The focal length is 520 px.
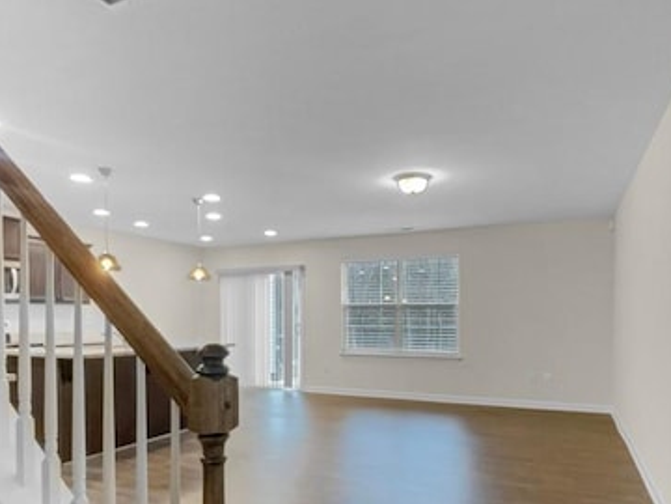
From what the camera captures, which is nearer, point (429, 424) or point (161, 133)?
point (161, 133)

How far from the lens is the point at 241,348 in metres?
8.70

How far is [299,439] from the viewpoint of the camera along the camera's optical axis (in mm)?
4852

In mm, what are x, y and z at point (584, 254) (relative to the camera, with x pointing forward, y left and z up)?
(6446, -3094, -71)

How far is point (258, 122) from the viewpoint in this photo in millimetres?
3373

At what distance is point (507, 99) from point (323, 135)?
1.18 metres

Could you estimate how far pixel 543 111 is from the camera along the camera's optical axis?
3.18 m

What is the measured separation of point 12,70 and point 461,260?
5680 mm

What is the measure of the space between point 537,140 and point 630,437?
2.71 metres

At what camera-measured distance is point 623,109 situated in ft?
10.3

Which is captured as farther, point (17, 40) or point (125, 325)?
point (17, 40)

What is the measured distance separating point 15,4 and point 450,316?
6092 millimetres

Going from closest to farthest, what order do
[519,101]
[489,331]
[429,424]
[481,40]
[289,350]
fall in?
[481,40] → [519,101] → [429,424] → [489,331] → [289,350]

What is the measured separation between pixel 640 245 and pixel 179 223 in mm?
5181

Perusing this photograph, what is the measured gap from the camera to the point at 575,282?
21.2ft

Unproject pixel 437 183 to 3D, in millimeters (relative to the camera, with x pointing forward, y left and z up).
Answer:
(4833, -929, 584)

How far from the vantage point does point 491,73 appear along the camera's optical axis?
2.73 m

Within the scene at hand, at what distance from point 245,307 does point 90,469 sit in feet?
17.0

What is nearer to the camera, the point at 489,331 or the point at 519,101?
the point at 519,101

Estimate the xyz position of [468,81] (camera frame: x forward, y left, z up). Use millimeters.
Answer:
(2807, -687, 850)

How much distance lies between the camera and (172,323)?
8.42 metres

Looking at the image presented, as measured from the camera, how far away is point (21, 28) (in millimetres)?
2387

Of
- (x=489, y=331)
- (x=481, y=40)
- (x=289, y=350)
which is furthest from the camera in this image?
(x=289, y=350)
